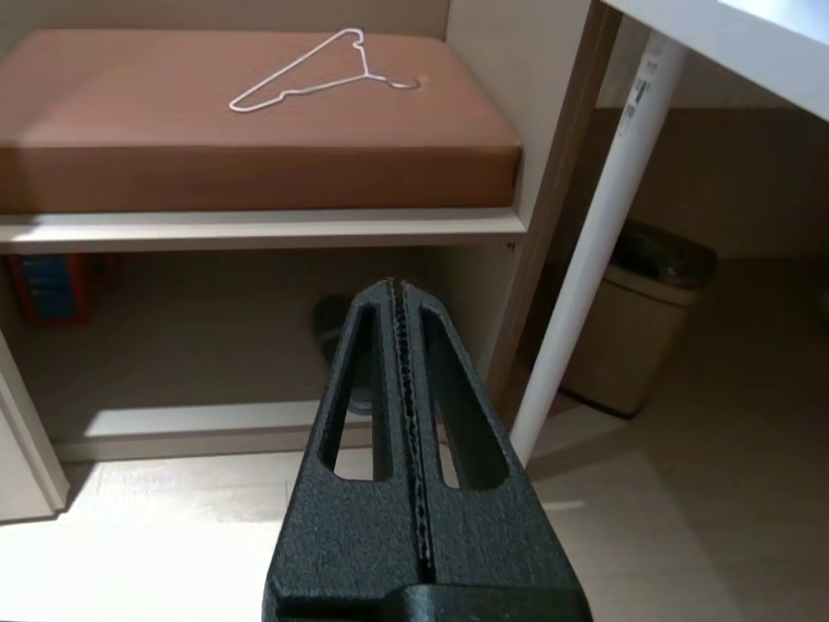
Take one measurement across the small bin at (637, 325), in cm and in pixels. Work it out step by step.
Physical span ~ 32.2 cm
Opposite edges: (603, 409), (674, 235)
Apparent span = sqrt((674 - 603)**2 + (409 - 235)**2) = 188 px
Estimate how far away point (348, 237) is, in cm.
72.4
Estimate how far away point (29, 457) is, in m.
0.79
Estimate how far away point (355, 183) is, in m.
0.74
